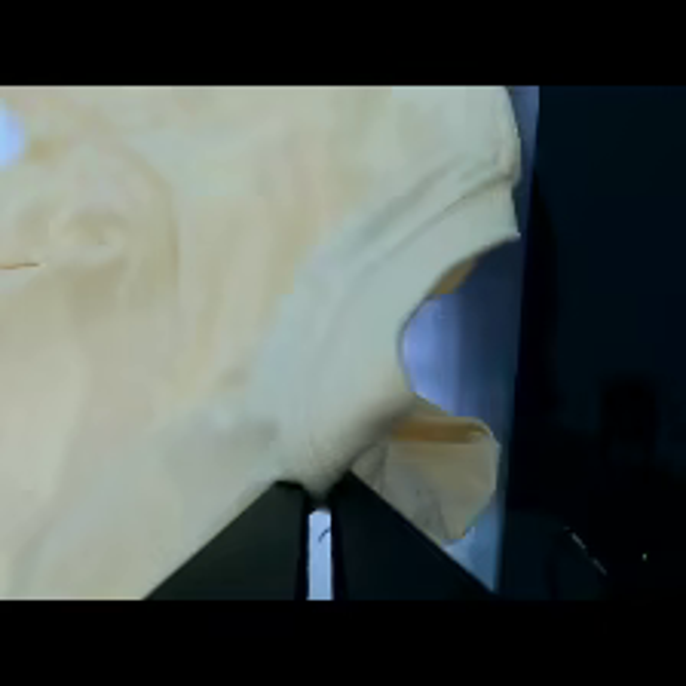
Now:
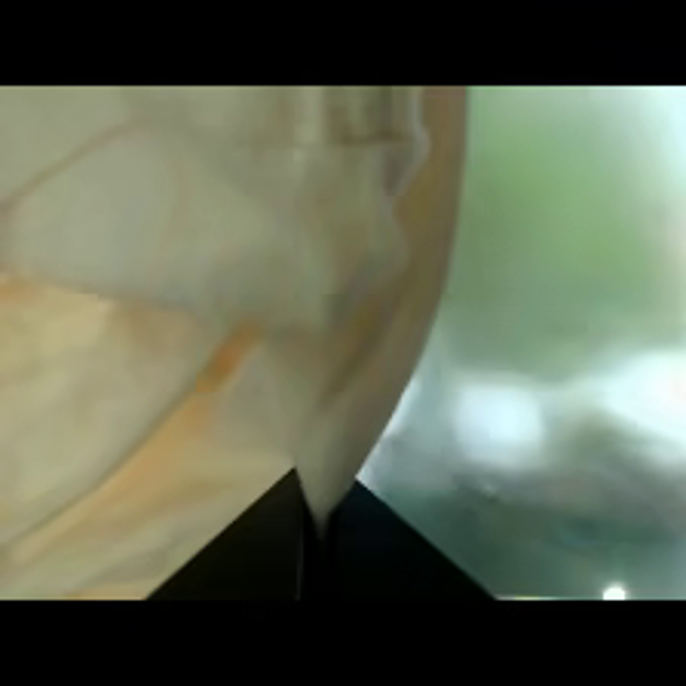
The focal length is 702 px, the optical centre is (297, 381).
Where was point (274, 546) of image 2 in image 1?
on the gripper
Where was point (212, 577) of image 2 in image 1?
on the gripper
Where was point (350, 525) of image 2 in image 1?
on the gripper
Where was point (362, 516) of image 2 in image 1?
on the gripper
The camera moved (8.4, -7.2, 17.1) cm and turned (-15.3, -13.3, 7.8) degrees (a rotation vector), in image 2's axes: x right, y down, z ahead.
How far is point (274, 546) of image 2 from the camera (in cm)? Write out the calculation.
In image 1: it moves with the camera, so can't triangulate
Depth by eye ≈ 11.9 cm
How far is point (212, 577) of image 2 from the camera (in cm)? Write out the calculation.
In image 1: it moves with the camera, so can't triangulate
Depth by eye ≈ 10.9 cm
